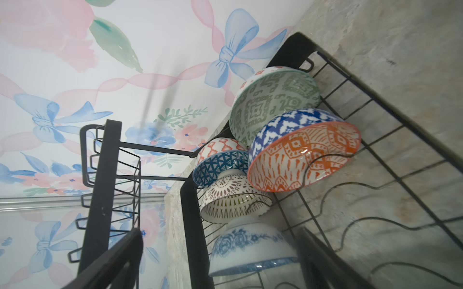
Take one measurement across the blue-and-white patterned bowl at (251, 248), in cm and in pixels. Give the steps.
Physical span: about 8.9 cm
Edge pixels: (212, 248), (285, 238)
Apparent span = sqrt((285 - 212)^2 + (248 - 238)^2) = 74 px
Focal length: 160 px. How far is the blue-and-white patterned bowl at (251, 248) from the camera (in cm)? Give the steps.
Distance from the camera = focal length * physical span / apparent span = 160 * 8.9 / 74 = 19.2 cm
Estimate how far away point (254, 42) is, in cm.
30.9
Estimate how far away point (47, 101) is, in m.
0.316
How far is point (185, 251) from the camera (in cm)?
52.5
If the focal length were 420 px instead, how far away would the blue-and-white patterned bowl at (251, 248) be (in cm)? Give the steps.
Distance from the camera = focal length * physical span / apparent span = 420 * 8.9 / 74 = 50.5 cm
